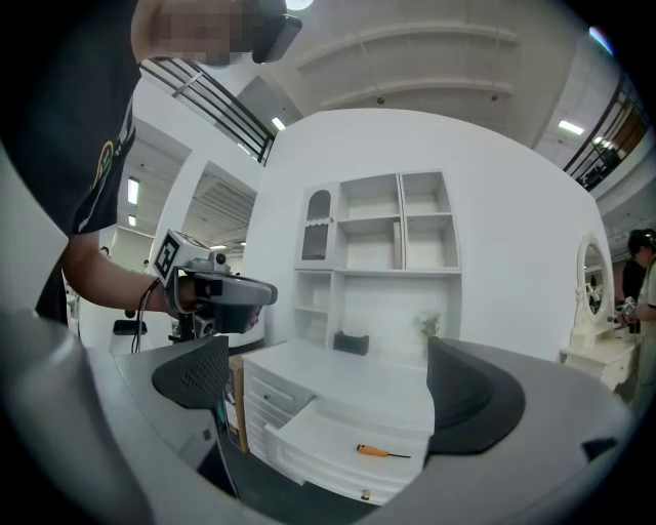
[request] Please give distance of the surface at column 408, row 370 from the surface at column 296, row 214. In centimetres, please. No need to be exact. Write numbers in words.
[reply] one hundred fifty-three centimetres
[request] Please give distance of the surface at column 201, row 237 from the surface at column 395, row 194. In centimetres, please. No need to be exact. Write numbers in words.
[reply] five hundred seventy-three centimetres
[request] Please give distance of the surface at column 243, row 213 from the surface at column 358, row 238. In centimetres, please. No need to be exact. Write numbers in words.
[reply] two hundred sixty-nine centimetres
